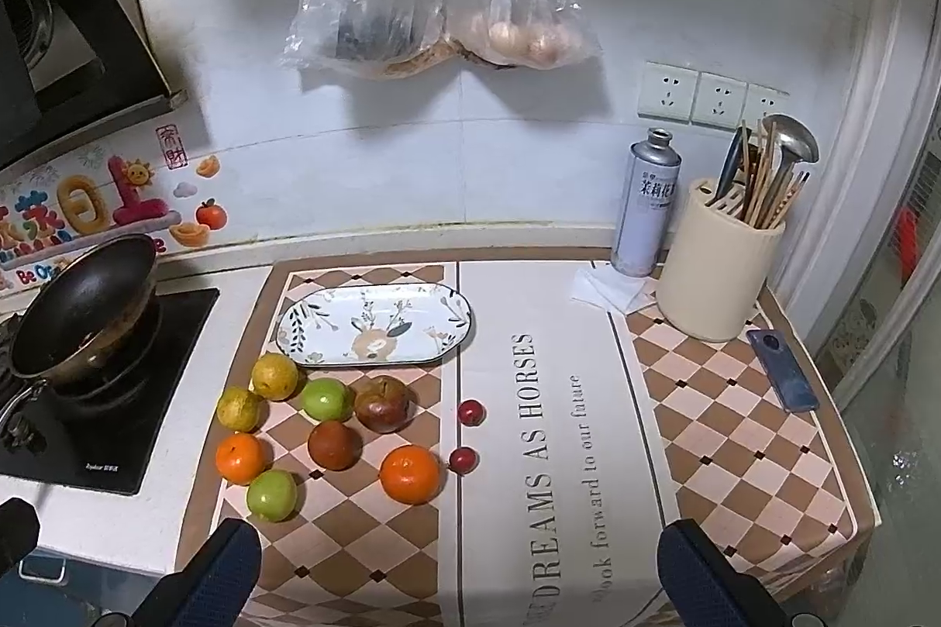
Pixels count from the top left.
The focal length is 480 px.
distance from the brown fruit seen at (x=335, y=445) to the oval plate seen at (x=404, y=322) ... 9.3 inches
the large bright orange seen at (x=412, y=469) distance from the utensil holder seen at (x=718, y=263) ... 18.3 inches
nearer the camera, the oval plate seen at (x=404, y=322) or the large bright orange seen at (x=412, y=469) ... the large bright orange
